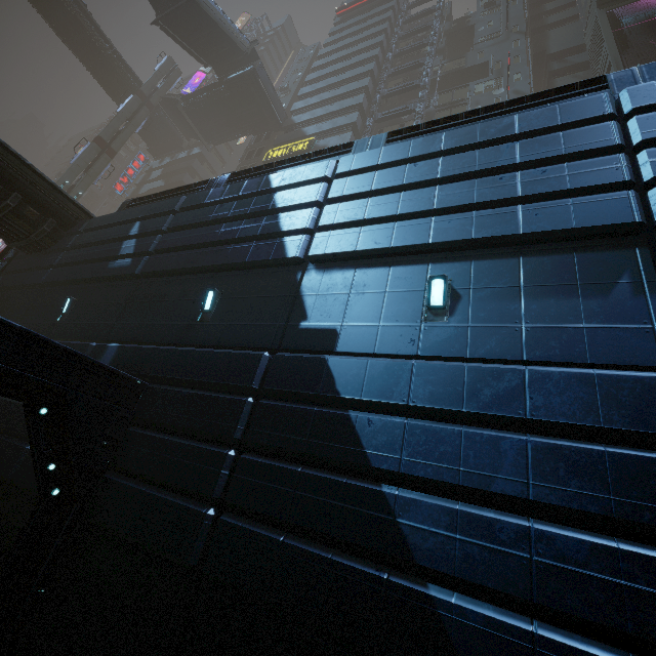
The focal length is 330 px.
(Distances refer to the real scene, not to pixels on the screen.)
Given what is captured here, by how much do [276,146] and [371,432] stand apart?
115 feet

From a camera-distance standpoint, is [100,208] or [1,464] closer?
[1,464]

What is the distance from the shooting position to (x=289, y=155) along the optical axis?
3034 centimetres

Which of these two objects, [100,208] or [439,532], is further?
[100,208]

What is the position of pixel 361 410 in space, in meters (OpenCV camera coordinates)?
(0.54, 1.34, 5.32)

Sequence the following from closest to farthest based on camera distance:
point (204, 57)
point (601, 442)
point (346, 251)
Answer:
point (601, 442) → point (346, 251) → point (204, 57)

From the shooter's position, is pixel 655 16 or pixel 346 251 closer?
pixel 346 251

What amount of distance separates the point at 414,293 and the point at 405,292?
0.18 m

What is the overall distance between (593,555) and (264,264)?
743cm

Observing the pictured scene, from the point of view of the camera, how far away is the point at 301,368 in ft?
19.5

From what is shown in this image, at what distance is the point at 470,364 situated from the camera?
4.84 m

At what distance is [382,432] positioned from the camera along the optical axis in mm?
4797

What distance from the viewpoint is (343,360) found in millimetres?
5676

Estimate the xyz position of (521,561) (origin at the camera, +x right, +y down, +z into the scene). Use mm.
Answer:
(2080, 2510, 3531)

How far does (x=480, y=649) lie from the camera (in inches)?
131

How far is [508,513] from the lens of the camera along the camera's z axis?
12.9 ft

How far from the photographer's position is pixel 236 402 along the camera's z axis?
6125 millimetres

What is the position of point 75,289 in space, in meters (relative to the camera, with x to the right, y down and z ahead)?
(-9.12, -1.39, 11.84)

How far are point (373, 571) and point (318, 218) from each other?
23.5 feet

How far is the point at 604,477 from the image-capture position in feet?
11.9

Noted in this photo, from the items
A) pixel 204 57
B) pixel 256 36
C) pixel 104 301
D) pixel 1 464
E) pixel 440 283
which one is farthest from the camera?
pixel 256 36

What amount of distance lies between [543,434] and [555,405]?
404 millimetres

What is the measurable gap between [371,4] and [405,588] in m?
60.1
